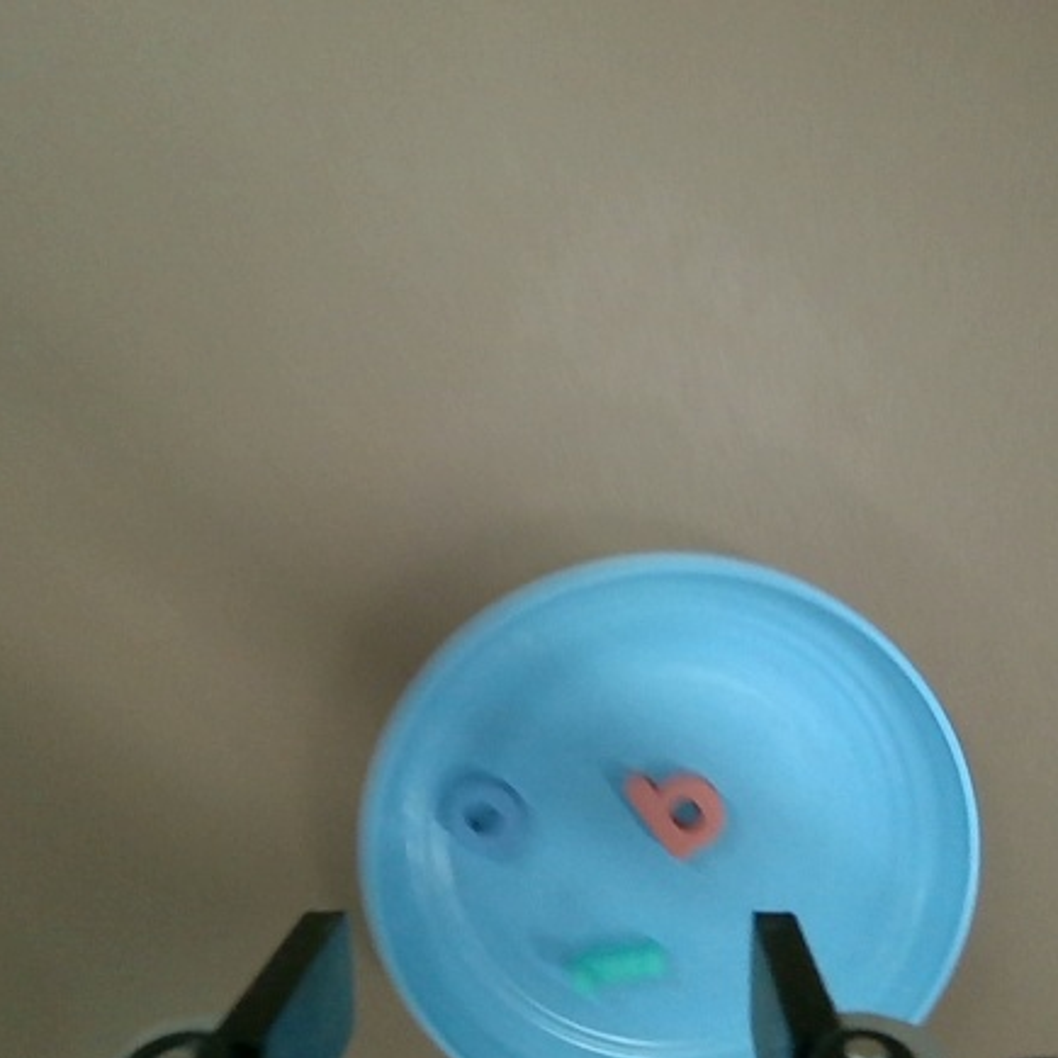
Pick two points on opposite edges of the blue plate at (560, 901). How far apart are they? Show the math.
Real span ≈ 19.7 cm
Edges: (412, 1006), (918, 674)
Span in the image = √((918 - 412)² + (1006 - 674)²) = 605 px
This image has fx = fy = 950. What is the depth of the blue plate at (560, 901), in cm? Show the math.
Depth = focal length × real span / span in the image = 950 × 19.7 / 605 = 30.9 cm
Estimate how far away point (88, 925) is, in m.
0.333
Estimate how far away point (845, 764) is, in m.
0.320
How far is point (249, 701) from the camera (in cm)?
32.4
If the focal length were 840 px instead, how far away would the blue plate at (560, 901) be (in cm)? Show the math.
Depth = focal length × real span / span in the image = 840 × 19.7 / 605 = 27.4 cm
